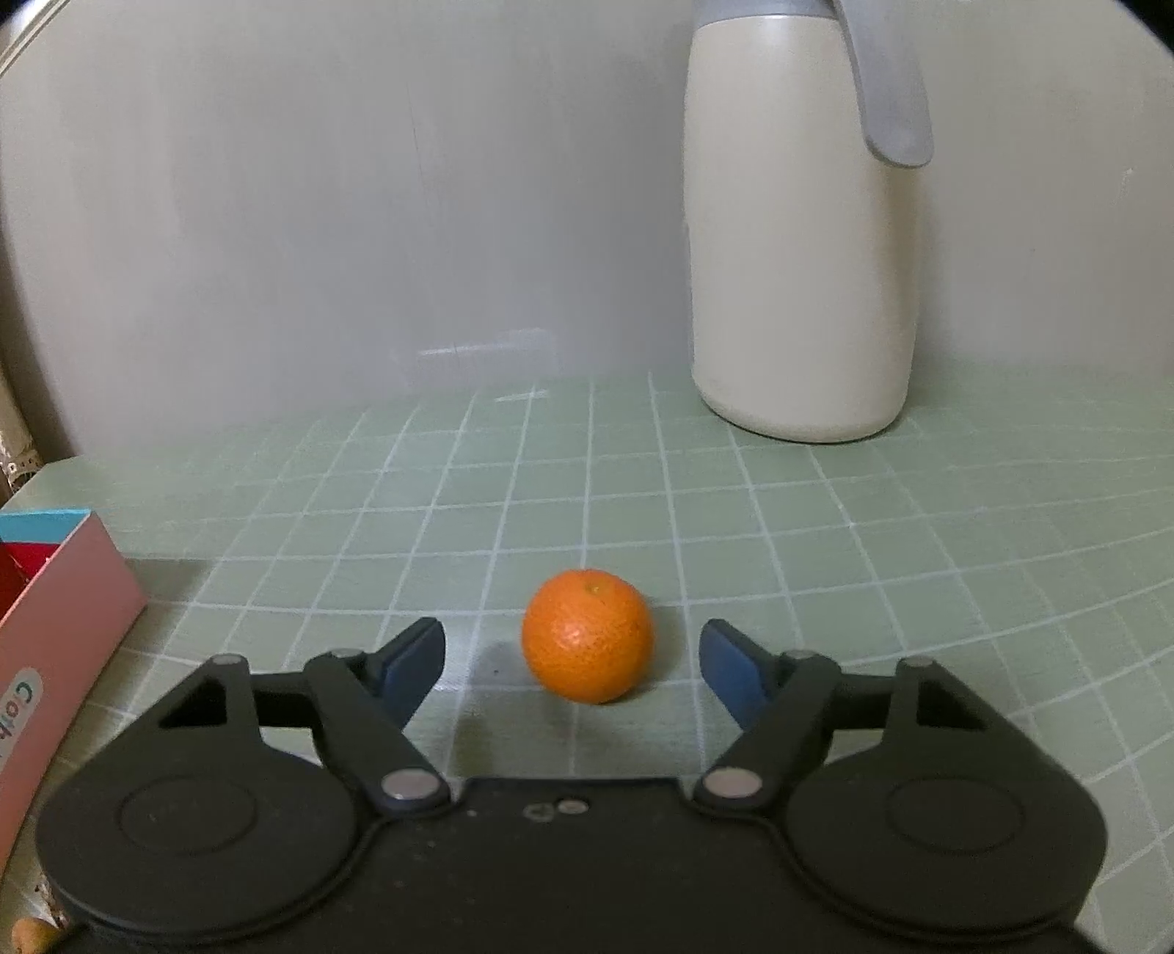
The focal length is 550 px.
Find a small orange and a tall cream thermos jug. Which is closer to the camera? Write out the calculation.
Small orange: pixel (588, 637), depth ≈ 13.8 cm
Tall cream thermos jug: pixel (804, 228), depth ≈ 19.4 cm
Compare the depths: 13.8 < 19.4
Closer: small orange
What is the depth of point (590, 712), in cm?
14.9
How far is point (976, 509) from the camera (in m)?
0.196
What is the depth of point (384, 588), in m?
0.204
